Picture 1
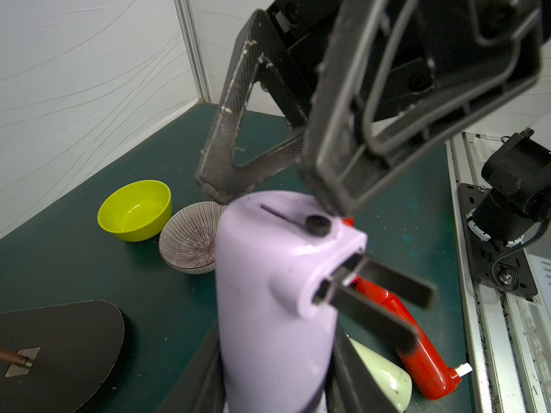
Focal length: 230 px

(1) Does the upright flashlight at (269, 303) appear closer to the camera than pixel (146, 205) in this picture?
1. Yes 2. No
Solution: 1
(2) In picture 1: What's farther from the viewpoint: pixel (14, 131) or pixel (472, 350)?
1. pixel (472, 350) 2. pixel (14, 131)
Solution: 2
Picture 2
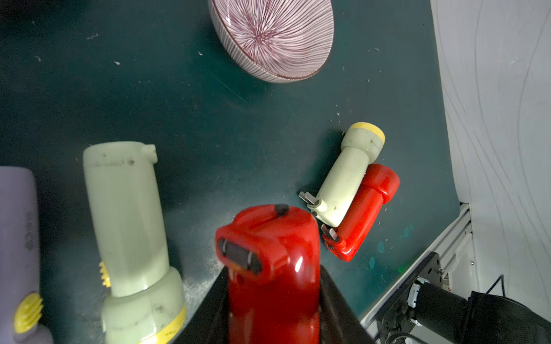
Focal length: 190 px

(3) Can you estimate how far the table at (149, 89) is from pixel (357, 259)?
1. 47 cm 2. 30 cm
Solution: 2
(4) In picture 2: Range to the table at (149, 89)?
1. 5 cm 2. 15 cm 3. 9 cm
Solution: 2
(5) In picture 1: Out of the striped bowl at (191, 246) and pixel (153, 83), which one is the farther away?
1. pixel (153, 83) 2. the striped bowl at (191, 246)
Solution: 1
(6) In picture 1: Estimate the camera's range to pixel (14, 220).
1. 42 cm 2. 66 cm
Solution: 1
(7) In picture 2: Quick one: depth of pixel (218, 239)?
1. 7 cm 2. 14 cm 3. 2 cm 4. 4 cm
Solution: 1
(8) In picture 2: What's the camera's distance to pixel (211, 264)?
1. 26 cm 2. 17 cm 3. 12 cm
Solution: 2
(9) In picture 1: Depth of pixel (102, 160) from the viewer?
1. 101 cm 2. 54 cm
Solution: 2
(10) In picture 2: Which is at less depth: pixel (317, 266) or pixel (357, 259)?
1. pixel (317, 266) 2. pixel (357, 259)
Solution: 1
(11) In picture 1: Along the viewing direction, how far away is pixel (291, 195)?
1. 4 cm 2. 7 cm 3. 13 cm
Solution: 2
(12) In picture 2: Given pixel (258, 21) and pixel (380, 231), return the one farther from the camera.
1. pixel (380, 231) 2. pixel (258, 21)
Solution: 1
